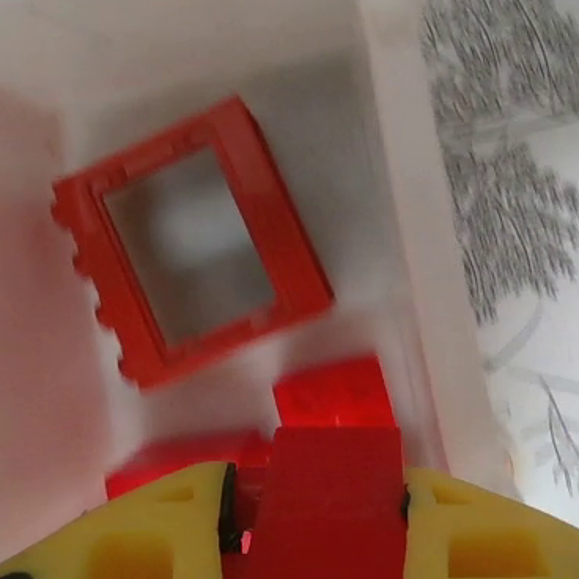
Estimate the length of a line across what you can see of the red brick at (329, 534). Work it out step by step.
Physical size ≈ 1.7 cm
Endpoints: (252, 534), (405, 534)
Apparent size = 405 - 252 = 153 px
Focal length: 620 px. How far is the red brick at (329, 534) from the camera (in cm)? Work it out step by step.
Depth = focal length · physical size / apparent size = 620 · 1.7 / 153 = 6.9 cm
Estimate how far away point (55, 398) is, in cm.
16.9
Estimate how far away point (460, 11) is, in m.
0.192
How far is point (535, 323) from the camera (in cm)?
19.0
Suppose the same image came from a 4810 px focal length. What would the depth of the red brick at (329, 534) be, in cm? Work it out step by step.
Depth = focal length · physical size / apparent size = 4810 · 1.7 / 153 = 53.4 cm
